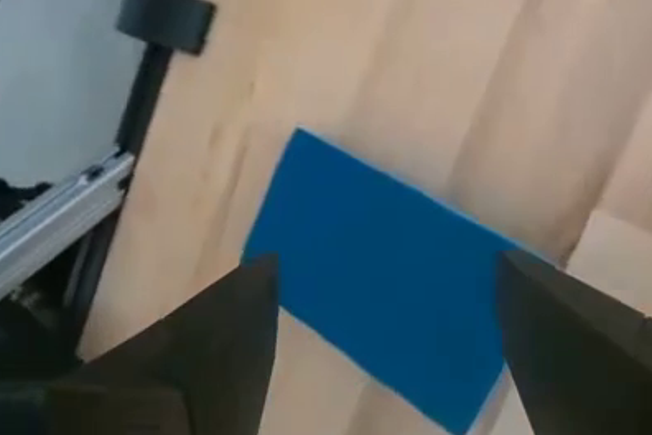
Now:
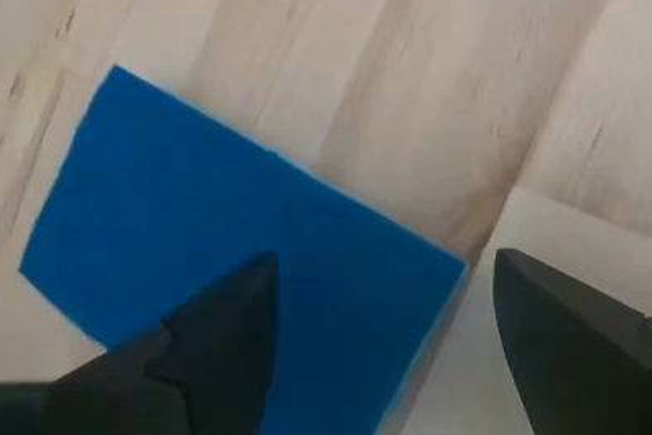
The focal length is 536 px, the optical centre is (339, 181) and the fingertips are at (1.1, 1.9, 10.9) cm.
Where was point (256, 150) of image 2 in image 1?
[399, 188]
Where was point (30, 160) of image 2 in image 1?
[229, 192]
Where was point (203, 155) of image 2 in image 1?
[364, 191]
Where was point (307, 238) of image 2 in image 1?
[441, 248]
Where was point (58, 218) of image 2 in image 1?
[264, 241]
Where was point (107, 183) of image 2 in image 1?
[297, 214]
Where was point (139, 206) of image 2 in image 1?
[320, 230]
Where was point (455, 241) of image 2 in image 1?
[550, 250]
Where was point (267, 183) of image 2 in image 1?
[411, 210]
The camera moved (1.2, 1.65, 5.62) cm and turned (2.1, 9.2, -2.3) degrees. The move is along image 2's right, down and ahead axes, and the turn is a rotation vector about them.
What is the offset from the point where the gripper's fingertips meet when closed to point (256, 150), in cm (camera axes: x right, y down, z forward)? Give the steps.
Match in image 1: (399, 188)
Lens distortion: small
Without the rotation = (399, 188) rotated by (-2.1, -9.2, 2.3) degrees = (312, 208)
Shift in y = 208 - 150 = 58 px
Pixels from centre = 208 - 181 = 27 px
Depth = (focal length · move down - pixels from centre · move ahead) / shift = (536 · 1.65 - 27 · 5.62) / 58 = (884.4 - 151.74) / 58 = 732.66 / 58 = 12.6 cm
Right of the camera = (x - centre x) · depth / focal length = (256 - 339) · 12.6 / 536 = -2.0 cm
Down from the camera = (y - centre y) · depth / focal length = (150 - 181) · 12.6 / 536 = -0.7 cm
Offset = (right, down, depth) - fingertips = (-2.0, -0.7, 12.6) - (1.1, 1.9, 10.9) = (-3.1, -2.6, 1.7) cm
Between the fingers? no
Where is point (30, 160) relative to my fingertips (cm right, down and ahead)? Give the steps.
Match in image 1: (229, 192)
Lens distortion: small
Without the rotation = (229, 192) rotated by (-2.1, -9.2, 2.3) degrees = (134, 206)
Shift in x = 134 - 30 = 104 px
Pixels from centre = 134 - 339 = -205 px
Depth = (focal length · move right - pixels from centre · move ahead) / shift = (536 · 1.2 - (-205) · 5.62) / 104 = (643.2 - (-1152.1)) / 104 = 1795.3 / 104 = 17.3 cm
Right of the camera = (x - centre x) · depth / focal length = (30 - 339) · 17.3 / 536 = -10.0 cm
Down from the camera = (y - centre y) · depth / focal length = (160 - 181) · 17.3 / 536 = -0.7 cm
Offset = (right, down, depth) - fingertips = (-10.0, -0.7, 17.3) - (1.1, 1.9, 10.9) = (-11.1, -2.6, 6.4) cm
Between the fingers? no
